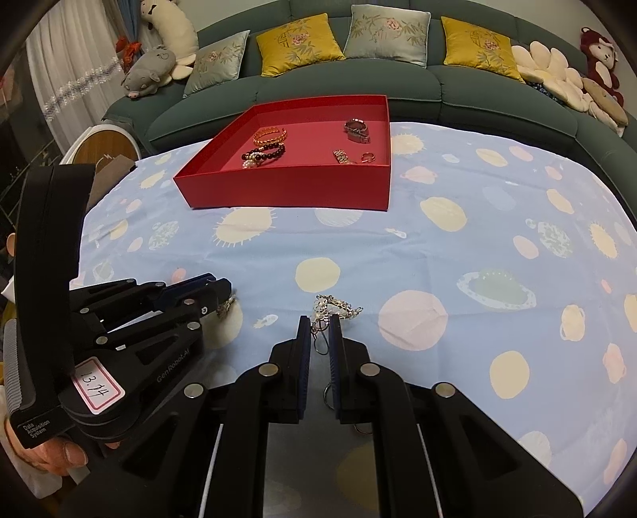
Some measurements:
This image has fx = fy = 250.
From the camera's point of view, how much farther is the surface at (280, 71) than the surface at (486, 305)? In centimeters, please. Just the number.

78.2

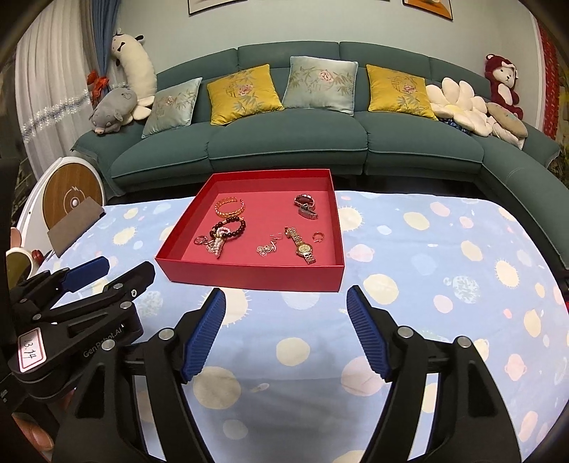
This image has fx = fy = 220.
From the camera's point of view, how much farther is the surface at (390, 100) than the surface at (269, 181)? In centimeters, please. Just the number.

54.2

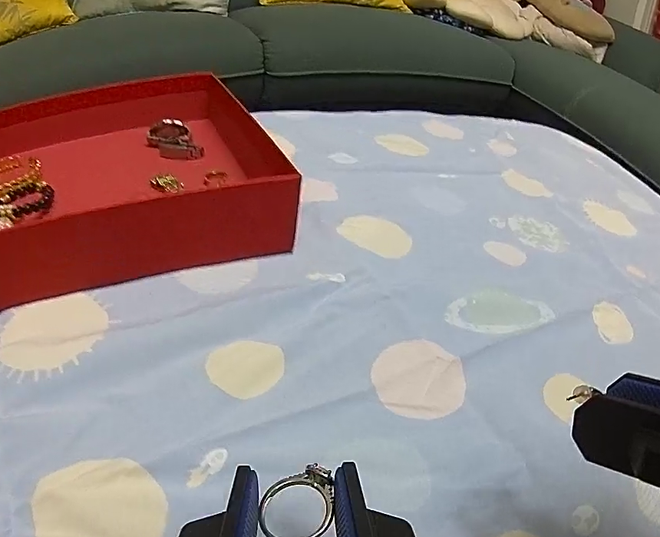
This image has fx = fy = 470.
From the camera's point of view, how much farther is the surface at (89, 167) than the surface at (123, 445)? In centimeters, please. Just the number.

18.3

